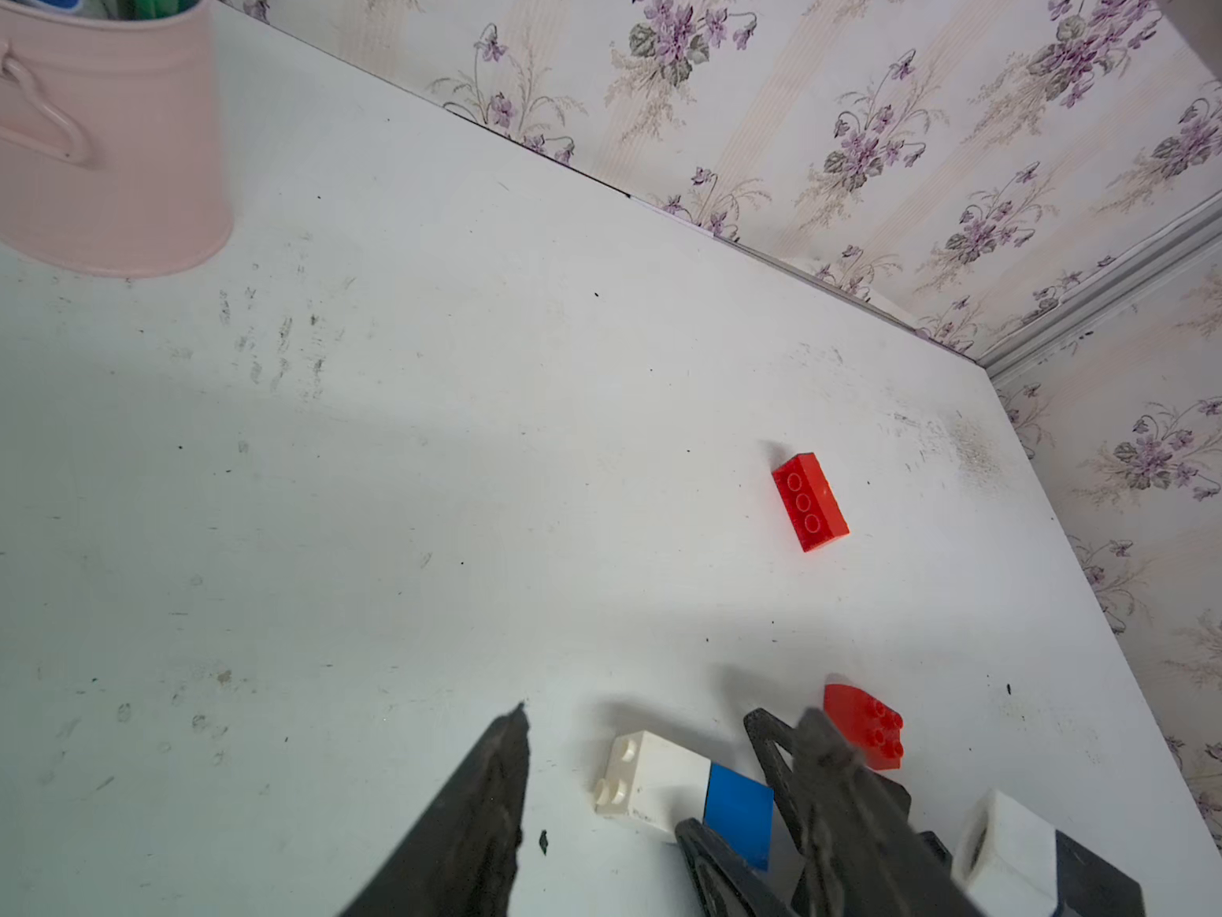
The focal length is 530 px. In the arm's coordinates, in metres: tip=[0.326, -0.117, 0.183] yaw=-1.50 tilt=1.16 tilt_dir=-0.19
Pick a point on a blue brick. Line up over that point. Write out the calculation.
Blue brick: at (738, 800)
Going straight down, the gripper lands at: (447, 795)
Gap right in the image ~ 0.128 m
Gap up in the image ~ 0.001 m
Image right, in the arm's axes = (cos(yaw), sin(yaw)) = (cos(-1.50), sin(-1.50)) = (0.071, -0.997)
Image up, in the arm's axes = (-sin(yaw), cos(yaw)) = (0.997, 0.071)
Move = gap right * image right + gap up * image up = 0.128 * (0.071, -0.997) + 0.001 * (0.997, 0.071) = (0.010, -0.128) m
New position = tip + move = (0.326, -0.117) + (0.010, -0.128) = (0.336, -0.245) m
Length of the move = sqrt(0.010**2 + (-0.128)**2) = 0.128 m
Lined up before moving (within 0.02 m)? 0.128 >= 0.02, so no
